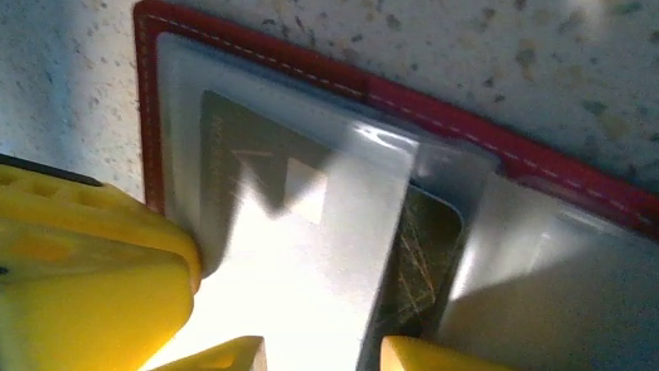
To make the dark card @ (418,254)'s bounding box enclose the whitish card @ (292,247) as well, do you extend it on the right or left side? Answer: left
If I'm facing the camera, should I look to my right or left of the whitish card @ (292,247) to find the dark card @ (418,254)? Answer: left
